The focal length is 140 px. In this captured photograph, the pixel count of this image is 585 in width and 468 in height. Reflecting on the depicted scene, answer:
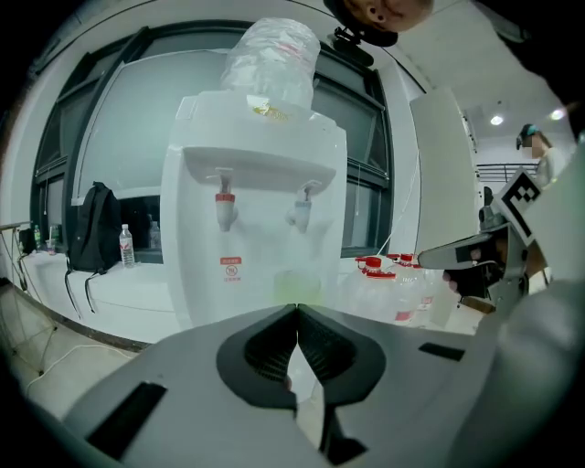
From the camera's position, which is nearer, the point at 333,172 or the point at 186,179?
the point at 186,179

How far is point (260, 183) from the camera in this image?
0.212 meters

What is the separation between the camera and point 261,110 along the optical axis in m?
0.160

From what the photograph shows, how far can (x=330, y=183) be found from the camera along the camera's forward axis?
0.237 metres

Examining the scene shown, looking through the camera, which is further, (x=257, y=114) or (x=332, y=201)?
(x=332, y=201)

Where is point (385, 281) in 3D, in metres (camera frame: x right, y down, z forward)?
(0.319, 0.160, 0.420)

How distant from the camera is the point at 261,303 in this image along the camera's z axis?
0.240m

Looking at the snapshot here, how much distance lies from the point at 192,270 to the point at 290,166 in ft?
0.721

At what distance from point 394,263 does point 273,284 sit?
72.9 centimetres

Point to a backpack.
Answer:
[91, 228]

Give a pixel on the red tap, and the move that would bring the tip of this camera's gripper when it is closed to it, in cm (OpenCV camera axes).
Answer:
(224, 208), offset (-9.0, -8.5, 4.1)

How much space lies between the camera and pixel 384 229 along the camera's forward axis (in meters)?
1.152

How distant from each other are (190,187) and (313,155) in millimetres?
192

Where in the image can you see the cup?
[297, 288]

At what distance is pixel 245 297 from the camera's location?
22.7 cm

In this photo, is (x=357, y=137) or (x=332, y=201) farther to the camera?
(x=357, y=137)

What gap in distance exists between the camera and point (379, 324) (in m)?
0.066

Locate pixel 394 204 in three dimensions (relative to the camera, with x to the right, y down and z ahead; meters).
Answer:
(0.898, -0.281, 1.063)

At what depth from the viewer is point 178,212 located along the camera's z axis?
0.499 ft

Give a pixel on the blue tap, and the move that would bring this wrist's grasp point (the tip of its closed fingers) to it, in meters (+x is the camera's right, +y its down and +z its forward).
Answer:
[299,213], offset (-0.001, -0.084, 0.082)

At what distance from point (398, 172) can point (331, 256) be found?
127.7 cm
